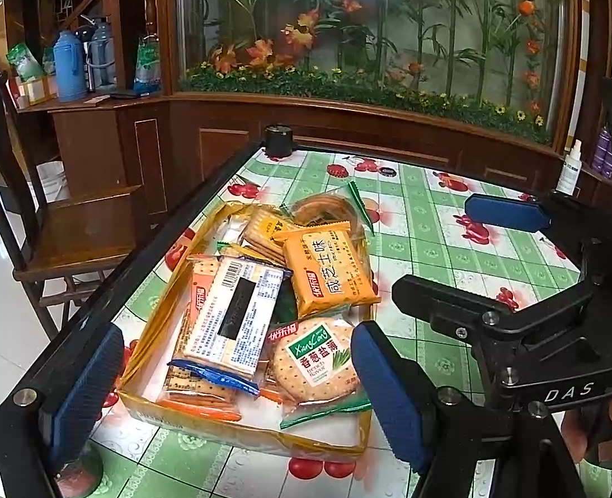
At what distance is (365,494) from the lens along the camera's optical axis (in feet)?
0.68

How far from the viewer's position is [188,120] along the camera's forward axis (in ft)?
4.51

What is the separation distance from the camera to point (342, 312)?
0.964 feet

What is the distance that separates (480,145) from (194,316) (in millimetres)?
1400

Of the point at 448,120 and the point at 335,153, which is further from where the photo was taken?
the point at 448,120

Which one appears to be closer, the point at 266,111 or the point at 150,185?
the point at 266,111

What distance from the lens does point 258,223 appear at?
0.36 metres

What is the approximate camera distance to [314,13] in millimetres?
1123

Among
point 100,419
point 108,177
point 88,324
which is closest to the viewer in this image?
point 100,419

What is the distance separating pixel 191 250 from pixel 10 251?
2.251ft

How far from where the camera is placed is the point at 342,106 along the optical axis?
126.7 centimetres

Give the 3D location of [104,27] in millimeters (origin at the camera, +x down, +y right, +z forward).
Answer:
(-1054, -894, 1168)

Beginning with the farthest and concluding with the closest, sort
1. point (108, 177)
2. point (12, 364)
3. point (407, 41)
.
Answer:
point (108, 177) → point (407, 41) → point (12, 364)

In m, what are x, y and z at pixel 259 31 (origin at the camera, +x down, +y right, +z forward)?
(-0.876, -0.149, 1.187)

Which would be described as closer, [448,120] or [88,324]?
[88,324]

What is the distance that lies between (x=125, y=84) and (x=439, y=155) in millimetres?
1426

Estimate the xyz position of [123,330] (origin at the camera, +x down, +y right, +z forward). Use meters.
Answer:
(0.080, -0.169, 0.288)

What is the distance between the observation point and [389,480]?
0.22 m

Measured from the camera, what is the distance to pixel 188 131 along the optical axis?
140.5 cm

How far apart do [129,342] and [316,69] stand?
1322 millimetres

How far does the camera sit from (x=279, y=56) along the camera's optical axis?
1234 mm

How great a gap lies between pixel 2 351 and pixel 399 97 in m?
1.91

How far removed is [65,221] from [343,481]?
107.5cm
